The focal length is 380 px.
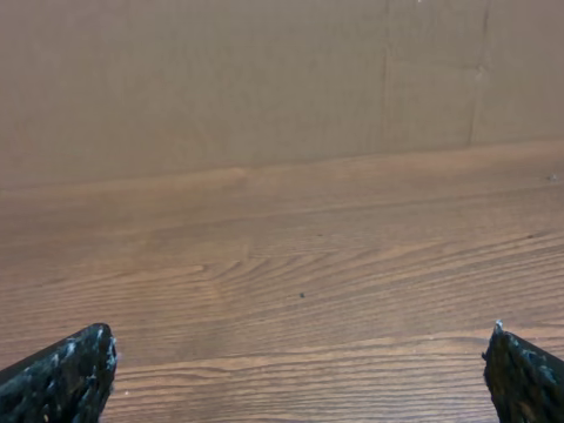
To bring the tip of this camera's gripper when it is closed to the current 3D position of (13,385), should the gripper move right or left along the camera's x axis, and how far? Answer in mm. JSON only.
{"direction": "left", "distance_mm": 50}

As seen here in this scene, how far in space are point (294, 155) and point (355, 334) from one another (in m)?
0.371

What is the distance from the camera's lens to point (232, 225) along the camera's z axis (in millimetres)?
473

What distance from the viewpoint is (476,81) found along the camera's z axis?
1.854 ft

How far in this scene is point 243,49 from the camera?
54.8 centimetres

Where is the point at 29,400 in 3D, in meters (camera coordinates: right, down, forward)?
(-0.044, 0.033, 0.069)

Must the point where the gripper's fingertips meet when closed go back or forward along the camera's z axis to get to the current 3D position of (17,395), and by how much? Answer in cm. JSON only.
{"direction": "back", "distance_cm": 2.8}

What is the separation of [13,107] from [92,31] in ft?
0.566

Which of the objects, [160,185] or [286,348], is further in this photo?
[160,185]

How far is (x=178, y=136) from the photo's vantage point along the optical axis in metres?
0.608

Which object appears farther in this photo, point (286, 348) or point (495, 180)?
point (495, 180)

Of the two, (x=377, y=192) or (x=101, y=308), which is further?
(x=377, y=192)

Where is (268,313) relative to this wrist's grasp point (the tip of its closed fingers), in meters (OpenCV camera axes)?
(-0.017, 0.056, 0.243)

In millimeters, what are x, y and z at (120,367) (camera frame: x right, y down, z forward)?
(-126, 122, 306)

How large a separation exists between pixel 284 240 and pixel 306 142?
23.2 centimetres

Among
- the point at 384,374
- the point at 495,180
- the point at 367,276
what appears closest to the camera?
the point at 384,374

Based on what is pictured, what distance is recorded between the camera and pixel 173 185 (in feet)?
1.953

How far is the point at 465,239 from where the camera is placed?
396 millimetres

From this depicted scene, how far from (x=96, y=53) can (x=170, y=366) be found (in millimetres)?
458

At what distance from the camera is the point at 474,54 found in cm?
54.7

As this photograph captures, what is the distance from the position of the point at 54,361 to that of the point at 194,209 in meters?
0.451

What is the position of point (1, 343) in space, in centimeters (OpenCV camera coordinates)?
(-24.4, 11.5, 34.6)

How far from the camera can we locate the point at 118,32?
53.8 cm

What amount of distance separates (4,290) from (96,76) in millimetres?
317

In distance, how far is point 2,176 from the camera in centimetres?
64.0

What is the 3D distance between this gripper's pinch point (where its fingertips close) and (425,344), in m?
0.230

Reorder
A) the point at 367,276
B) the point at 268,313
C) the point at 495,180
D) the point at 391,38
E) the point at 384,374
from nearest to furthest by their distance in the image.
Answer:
the point at 384,374 → the point at 268,313 → the point at 367,276 → the point at 495,180 → the point at 391,38
